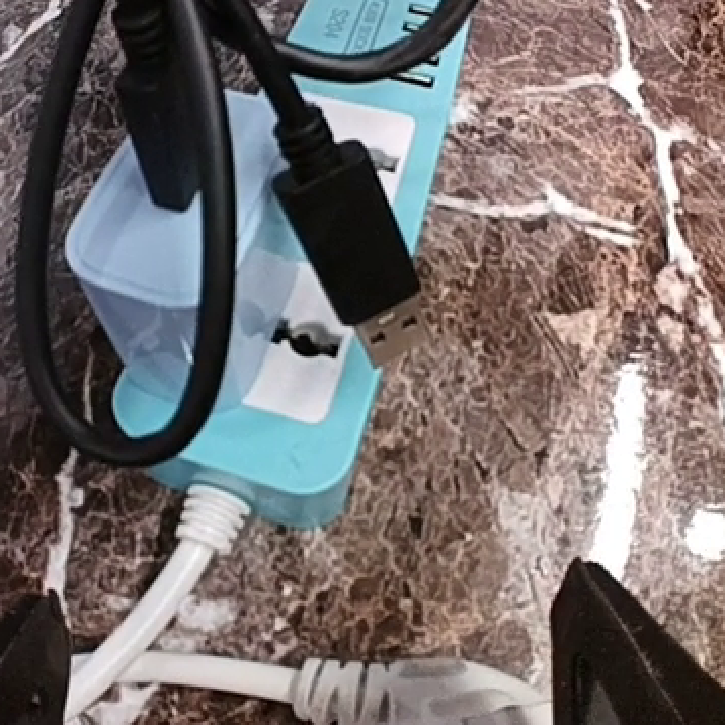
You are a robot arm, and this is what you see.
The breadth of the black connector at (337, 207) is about 14 millimeters.
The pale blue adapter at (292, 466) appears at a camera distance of 124 millimeters.
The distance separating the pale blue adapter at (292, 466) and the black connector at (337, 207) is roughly 52 millimeters.
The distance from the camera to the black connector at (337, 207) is 101 millimeters.
